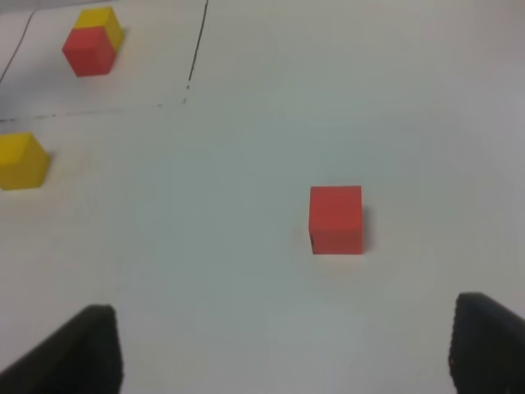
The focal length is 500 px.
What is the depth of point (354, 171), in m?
0.45
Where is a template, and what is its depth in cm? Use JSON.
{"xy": [93, 42], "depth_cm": 57.0}
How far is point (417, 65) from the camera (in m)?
0.53
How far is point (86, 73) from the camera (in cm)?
59.4
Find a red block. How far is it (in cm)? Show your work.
Pixel: (336, 218)
Opposite edges: (335, 186), (336, 254)
Apparent size = sqrt((336 - 335)^2 + (254 - 186)^2) = 68 px
True size ≈ 5.3 cm
Depth = focal length * true size / apparent size = 500 * 5.3 / 68 = 39.0 cm
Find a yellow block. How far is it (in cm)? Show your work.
Pixel: (20, 160)
Opposite edges: (25, 132), (25, 189)
Apparent size = 189 - 132 = 57 px
True size ≈ 5.5 cm
Depth = focal length * true size / apparent size = 500 * 5.5 / 57 = 48.2 cm
